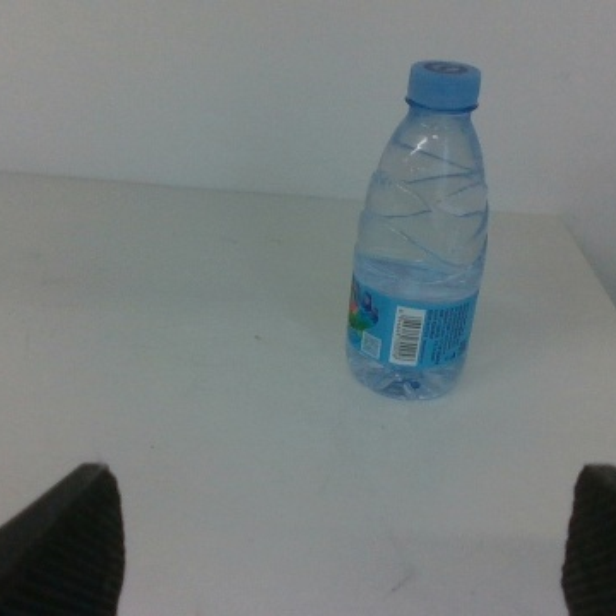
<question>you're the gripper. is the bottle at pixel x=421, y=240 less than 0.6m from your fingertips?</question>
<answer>Yes</answer>
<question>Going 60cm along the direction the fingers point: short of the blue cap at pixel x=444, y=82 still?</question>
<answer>No</answer>
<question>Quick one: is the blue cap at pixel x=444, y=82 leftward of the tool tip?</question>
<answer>No</answer>
